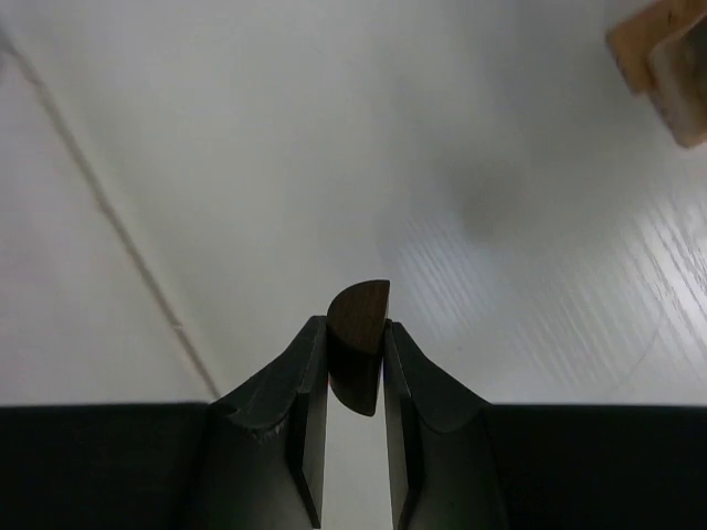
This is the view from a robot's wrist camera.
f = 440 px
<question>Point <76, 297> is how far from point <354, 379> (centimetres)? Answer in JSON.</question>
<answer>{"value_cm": 33.8}</answer>
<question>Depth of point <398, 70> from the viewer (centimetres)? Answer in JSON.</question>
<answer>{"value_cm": 19.7}</answer>
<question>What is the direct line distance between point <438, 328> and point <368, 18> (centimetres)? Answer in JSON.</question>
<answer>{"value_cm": 15.2}</answer>
